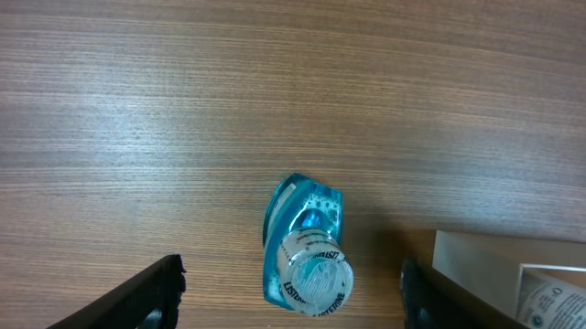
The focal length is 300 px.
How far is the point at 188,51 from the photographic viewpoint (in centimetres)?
28.9

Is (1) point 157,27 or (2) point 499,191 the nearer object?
(1) point 157,27

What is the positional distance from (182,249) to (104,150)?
12.2 cm

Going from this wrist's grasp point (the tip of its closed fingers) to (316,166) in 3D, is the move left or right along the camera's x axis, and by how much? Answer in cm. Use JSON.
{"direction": "right", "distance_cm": 2.4}

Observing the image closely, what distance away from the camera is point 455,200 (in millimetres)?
314

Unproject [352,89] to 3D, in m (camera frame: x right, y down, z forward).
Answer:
(0.060, -0.078, 0.302)

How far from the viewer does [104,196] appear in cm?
28.5

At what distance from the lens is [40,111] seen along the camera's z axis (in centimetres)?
27.9

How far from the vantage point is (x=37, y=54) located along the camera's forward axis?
0.278m

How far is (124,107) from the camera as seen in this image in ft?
0.935

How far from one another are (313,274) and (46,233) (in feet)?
0.961

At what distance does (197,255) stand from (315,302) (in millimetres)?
203

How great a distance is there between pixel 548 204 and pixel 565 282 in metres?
0.150

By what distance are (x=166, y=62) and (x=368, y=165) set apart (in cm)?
22.5

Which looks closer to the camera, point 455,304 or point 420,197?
point 455,304

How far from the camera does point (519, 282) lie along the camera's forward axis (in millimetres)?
209

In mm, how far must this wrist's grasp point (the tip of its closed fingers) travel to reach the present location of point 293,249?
35

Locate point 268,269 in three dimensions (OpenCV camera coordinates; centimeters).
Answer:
(-1.4, 5.9, 16.8)

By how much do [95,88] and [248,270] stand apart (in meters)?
0.232

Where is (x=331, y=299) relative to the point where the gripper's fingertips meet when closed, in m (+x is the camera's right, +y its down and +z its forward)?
(0.017, 0.023, 0.029)

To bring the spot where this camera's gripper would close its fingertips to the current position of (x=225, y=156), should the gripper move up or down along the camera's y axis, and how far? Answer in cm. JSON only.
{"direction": "up", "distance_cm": 4.2}

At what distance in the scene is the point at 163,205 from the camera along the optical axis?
11.42 inches

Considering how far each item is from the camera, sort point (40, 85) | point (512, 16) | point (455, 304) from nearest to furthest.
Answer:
point (455, 304), point (40, 85), point (512, 16)

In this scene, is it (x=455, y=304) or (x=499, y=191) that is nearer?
(x=455, y=304)

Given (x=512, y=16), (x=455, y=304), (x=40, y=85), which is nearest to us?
(x=455, y=304)

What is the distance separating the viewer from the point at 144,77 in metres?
0.286

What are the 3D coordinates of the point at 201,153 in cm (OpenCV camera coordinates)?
(-9.0, -1.2, 29.2)
